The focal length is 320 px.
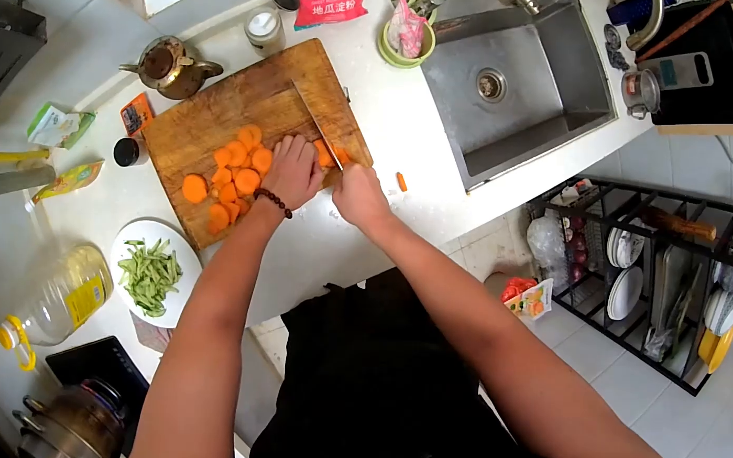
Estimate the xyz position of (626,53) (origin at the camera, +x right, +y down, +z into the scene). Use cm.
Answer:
(80.5, -51.9, 63.3)

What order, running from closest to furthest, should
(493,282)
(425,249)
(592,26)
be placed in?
1. (425,249)
2. (592,26)
3. (493,282)

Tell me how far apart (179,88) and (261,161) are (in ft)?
0.674

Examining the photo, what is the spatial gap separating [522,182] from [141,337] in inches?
38.94

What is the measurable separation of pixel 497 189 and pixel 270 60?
54.8 cm

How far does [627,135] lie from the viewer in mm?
722

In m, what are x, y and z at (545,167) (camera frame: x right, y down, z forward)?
(0.438, -0.145, 0.693)

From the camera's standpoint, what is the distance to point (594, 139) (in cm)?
70.0

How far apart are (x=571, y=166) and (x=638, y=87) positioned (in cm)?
35.8

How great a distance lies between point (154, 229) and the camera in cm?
56.1

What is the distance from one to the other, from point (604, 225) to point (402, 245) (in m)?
0.946

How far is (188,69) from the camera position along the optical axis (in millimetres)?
429

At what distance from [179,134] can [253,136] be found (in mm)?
149

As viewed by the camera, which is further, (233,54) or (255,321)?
(255,321)

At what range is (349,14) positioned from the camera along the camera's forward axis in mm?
499

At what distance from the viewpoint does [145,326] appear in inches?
24.02

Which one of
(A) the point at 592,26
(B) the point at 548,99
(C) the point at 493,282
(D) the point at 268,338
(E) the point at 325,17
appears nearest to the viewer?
(E) the point at 325,17

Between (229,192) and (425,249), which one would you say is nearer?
(425,249)

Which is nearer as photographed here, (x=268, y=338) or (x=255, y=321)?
(x=255, y=321)

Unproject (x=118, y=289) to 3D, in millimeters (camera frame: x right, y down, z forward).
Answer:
(-564, 151, 567)

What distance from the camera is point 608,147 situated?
70.6 cm

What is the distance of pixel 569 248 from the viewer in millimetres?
1261

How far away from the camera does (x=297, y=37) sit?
527mm
